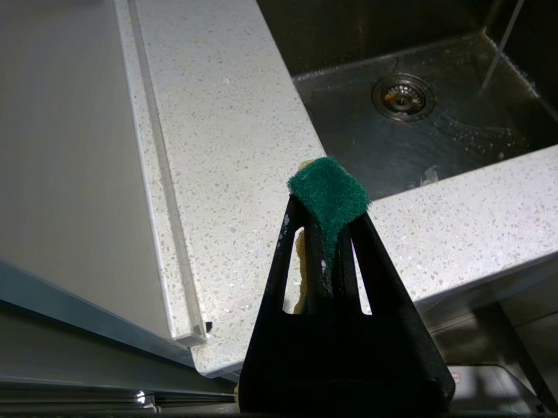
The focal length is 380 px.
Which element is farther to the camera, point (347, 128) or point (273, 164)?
point (347, 128)

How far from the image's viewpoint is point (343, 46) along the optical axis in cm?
70.8

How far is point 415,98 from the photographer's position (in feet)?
2.334

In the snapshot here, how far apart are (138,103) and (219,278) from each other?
22.8cm

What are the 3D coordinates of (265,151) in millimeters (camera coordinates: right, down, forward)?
(-14, -58, 387)

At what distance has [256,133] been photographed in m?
0.400

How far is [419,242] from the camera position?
0.325 meters

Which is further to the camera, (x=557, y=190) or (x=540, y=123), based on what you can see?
(x=540, y=123)

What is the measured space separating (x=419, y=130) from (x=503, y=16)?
1.032 feet

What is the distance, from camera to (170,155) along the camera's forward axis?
39.2 centimetres

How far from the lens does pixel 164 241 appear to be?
1.105 ft

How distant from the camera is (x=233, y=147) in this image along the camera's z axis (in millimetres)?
393

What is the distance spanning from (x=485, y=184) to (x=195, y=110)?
0.309 m

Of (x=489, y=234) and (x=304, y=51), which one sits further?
(x=304, y=51)

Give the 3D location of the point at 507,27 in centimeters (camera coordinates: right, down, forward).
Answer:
(45.8, -36.5, 74.3)

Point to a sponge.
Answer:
[329,191]

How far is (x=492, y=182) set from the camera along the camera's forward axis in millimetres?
350

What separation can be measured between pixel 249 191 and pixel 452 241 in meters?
0.189
